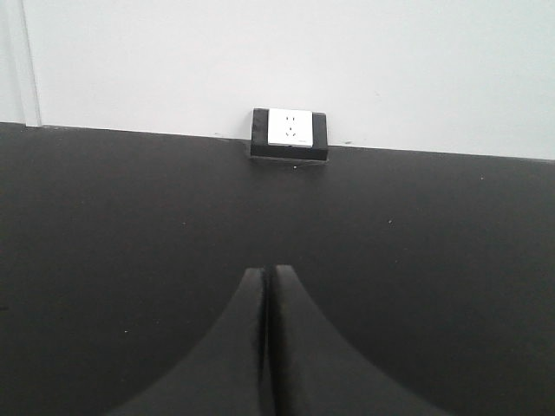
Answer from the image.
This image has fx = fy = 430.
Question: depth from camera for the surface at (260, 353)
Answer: 3.3 inches

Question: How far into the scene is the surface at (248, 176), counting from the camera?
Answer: 28.6 inches

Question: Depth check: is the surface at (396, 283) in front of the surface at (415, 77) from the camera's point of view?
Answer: yep

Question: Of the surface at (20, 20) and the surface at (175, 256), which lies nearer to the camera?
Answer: the surface at (175, 256)

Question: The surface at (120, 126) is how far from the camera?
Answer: 34.3 inches

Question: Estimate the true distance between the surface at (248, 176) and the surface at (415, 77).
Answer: 15.4 inches

